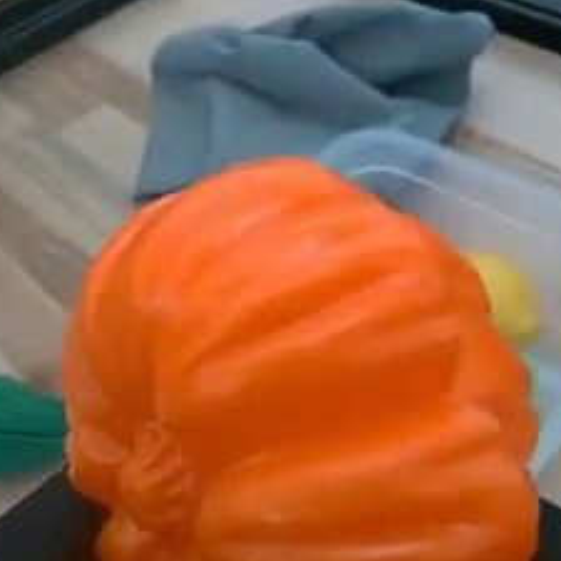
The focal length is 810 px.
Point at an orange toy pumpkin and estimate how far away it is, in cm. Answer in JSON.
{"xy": [306, 425], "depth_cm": 6.8}
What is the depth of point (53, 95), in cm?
60.3
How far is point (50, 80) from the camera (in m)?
0.617
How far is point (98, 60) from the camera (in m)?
0.624
